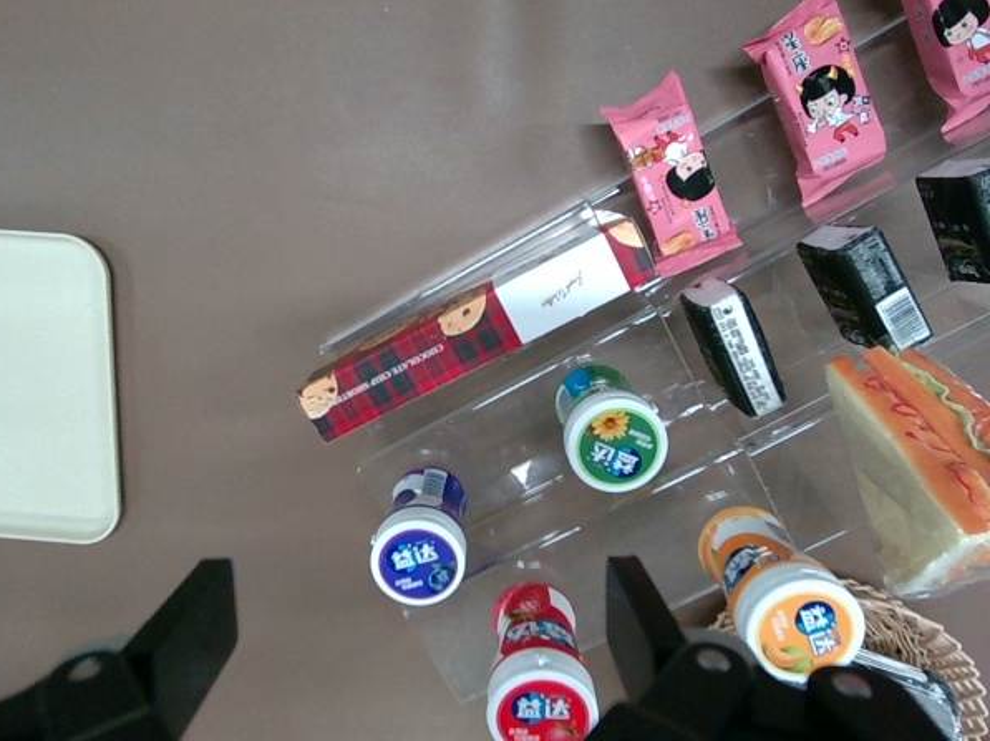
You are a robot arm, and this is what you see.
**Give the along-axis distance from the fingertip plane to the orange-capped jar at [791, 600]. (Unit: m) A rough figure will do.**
0.13 meters

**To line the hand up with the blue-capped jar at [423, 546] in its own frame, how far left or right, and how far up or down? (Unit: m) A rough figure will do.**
0.02 meters left; 0.09 meters down

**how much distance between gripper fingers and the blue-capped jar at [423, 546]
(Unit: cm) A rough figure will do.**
22 centimeters

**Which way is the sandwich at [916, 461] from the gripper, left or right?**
right

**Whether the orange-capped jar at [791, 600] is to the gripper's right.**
yes

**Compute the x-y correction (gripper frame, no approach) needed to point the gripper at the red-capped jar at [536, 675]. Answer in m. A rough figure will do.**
0.04 meters right; 0.12 meters down

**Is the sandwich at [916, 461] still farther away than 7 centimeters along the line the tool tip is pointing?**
yes

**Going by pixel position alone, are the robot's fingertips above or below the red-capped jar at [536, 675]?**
above

